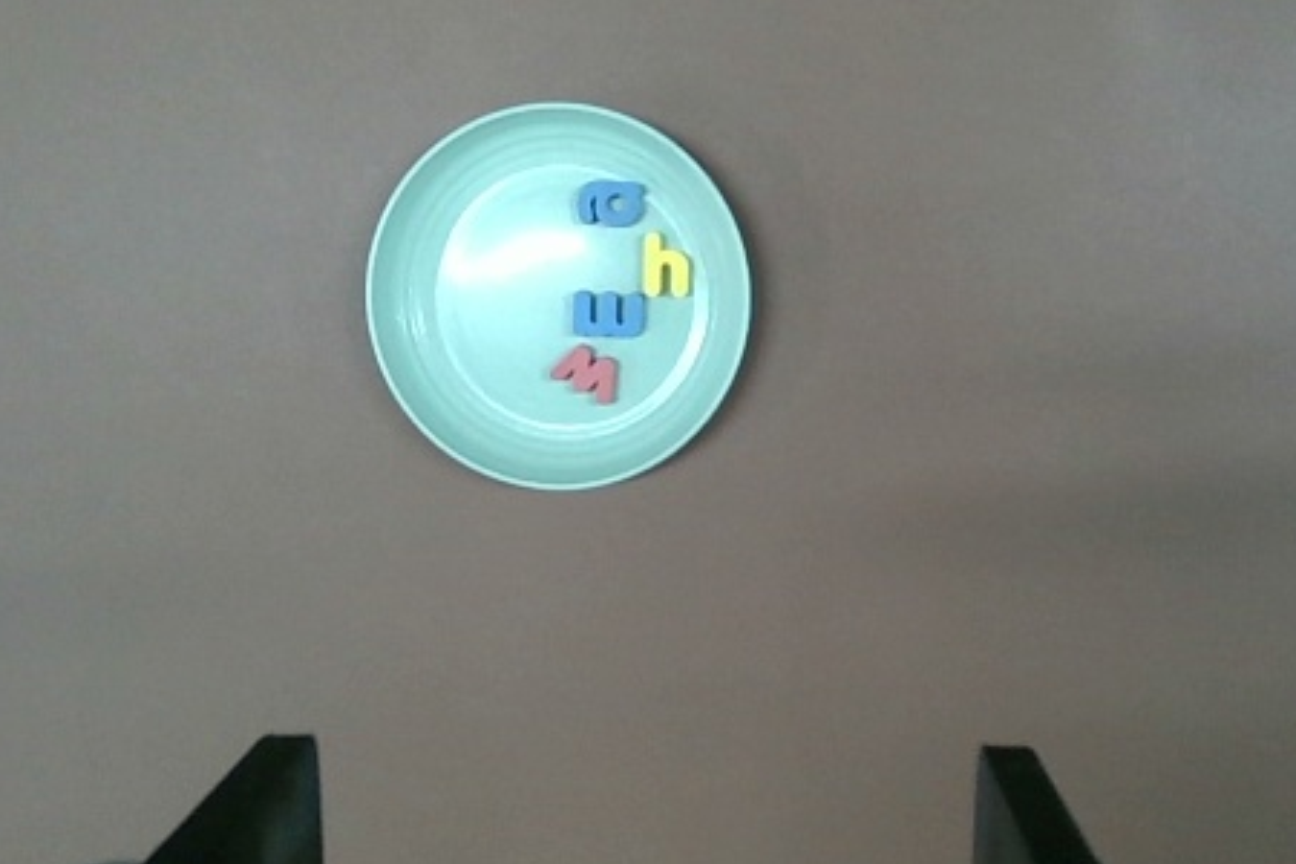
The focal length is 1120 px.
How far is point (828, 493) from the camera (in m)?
0.61
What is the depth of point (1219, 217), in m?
0.59
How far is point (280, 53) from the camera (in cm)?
59.4
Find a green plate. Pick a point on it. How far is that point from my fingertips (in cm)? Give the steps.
Where the fingertips would meet: pixel (650, 800), depth ~ 16.4 cm
Green plate: pixel (548, 205), depth ~ 59.4 cm
Forward = object depth - fingertip depth = 59.4 - 16.4 = 43.0 cm
Right of the fingertips ~ -8.1 cm
Down from the fingertips ~ -15.4 cm
Straight-line distance = sqrt(forward**2 + right**2 + down**2) = sqrt(43.0**2 + (-8.1)**2 + (-15.4)**2) = 46.4 cm
